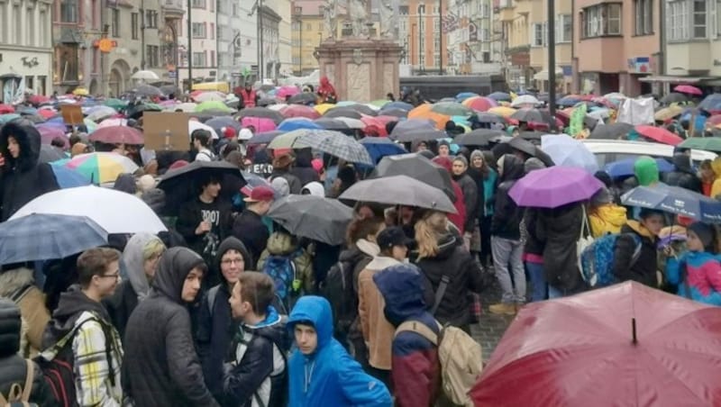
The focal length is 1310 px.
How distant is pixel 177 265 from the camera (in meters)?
7.04

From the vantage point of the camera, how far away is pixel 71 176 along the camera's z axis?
1219 centimetres

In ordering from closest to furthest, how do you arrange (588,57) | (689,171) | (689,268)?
(689,268), (689,171), (588,57)

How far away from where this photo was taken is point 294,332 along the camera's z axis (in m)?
6.67

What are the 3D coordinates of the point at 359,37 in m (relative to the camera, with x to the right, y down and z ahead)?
(-0.05, -5.54, 43.81)

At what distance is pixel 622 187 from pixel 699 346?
9.60 m

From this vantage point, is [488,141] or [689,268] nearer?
[689,268]

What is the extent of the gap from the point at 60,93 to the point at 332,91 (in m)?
35.2

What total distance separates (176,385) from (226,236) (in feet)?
13.8

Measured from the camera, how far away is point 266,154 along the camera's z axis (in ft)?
57.6

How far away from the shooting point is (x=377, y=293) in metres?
8.28

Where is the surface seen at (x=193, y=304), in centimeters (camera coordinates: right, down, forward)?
(-94, 57, 737)

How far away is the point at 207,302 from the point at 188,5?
4156cm

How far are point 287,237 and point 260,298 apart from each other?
2899mm

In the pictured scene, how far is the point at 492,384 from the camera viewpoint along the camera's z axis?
17.0 ft

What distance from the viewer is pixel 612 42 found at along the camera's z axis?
5381 centimetres

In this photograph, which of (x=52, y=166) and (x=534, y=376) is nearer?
(x=534, y=376)

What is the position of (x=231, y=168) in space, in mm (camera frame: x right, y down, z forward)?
(-1114, -299, 11328)

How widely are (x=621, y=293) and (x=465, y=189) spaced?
8564mm

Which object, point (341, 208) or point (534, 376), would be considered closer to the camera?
point (534, 376)

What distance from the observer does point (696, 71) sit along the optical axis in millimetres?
40812

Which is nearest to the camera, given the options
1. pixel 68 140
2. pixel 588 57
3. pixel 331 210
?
pixel 331 210

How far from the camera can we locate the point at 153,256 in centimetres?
833
